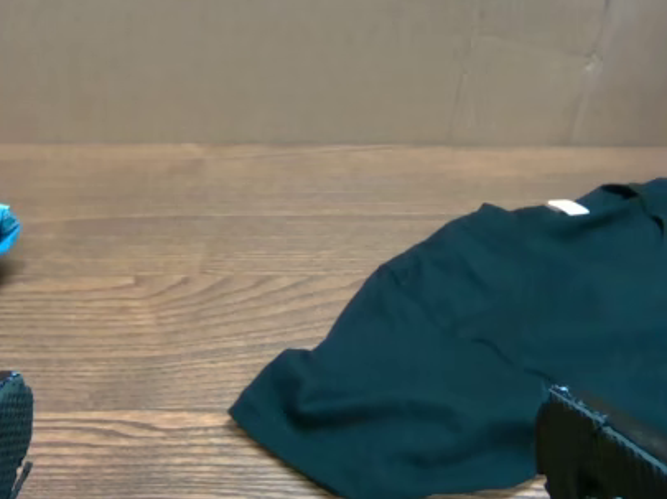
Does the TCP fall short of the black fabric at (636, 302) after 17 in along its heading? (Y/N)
N.
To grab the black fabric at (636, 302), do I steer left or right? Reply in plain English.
Measured against the claw, the black fabric at (636, 302) lies right.
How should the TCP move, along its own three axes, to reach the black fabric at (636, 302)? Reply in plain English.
The fingertips will meet the black fabric at (636, 302) after a gripper-frame move of 9.9 in to the right, 6.0 in down and 9.7 in forward.
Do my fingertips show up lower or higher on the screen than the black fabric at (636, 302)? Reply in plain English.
The fingertips are lower in the photo.
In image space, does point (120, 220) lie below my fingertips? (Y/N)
N.
